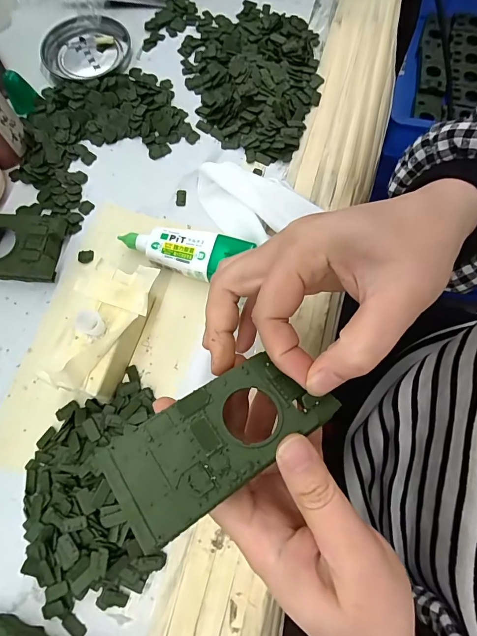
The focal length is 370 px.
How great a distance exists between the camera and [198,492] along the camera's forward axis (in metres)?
0.150

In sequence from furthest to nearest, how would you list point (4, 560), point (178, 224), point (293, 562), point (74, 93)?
point (74, 93)
point (178, 224)
point (4, 560)
point (293, 562)

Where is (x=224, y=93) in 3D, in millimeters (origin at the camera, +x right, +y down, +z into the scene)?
(-12, -192, 316)

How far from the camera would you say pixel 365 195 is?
11.75 inches

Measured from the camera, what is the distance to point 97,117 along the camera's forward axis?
0.313m

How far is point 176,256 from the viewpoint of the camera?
25.2cm

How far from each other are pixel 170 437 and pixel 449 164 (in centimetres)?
21.4

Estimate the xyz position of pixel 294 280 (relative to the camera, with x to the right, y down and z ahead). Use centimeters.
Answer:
(2.6, -1.7, 16.8)

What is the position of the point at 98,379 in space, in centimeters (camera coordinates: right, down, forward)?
(-8.3, 3.6, 21.9)

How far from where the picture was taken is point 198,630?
0.669ft

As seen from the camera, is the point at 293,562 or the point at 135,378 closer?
the point at 293,562

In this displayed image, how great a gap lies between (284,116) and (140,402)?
9.81 inches

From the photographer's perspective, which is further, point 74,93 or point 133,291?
point 74,93

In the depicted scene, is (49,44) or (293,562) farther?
(49,44)

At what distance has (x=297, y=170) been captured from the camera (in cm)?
29.3

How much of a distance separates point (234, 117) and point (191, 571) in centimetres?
32.9

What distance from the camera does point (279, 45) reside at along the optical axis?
32.9cm

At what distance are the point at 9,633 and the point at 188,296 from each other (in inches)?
8.40

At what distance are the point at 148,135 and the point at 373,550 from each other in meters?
0.322

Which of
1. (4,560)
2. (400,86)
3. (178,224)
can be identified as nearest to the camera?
(4,560)

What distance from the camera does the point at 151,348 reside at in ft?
0.839

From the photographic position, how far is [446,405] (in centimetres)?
25.5
